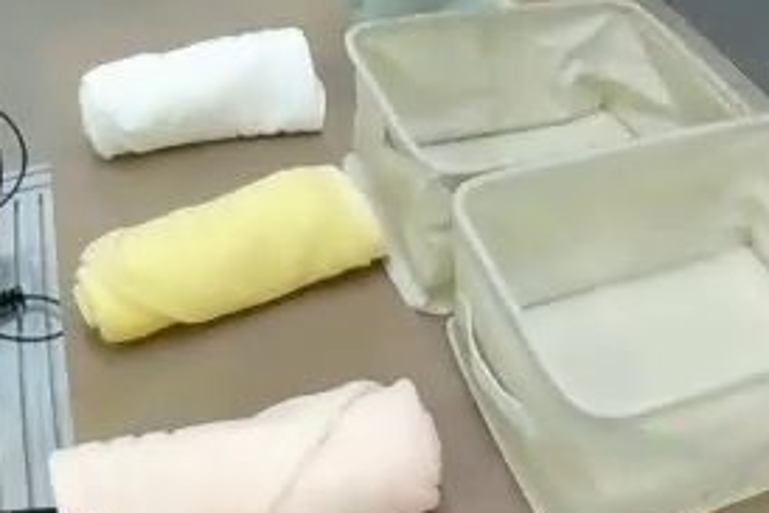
The longest visible dimension of the white roll located at (231,85) is 221 millimeters.
A grasp on the yellow roll located at (293,231) requires a jaw opening of about 84 millimeters.
The pink towel sits 563 millimeters from the camera.
